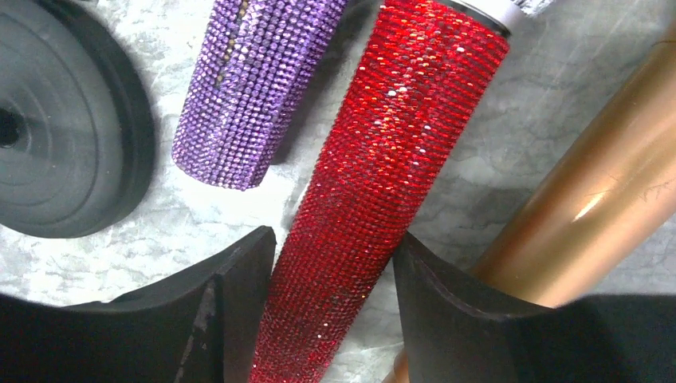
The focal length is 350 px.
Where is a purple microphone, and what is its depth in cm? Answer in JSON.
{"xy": [247, 88], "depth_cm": 11.1}
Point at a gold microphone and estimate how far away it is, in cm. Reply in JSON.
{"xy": [590, 199], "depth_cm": 10.2}
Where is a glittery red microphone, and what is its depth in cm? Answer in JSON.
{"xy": [391, 159], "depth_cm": 9.9}
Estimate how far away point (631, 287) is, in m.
0.142
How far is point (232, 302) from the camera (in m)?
0.093
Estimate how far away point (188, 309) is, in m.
0.068
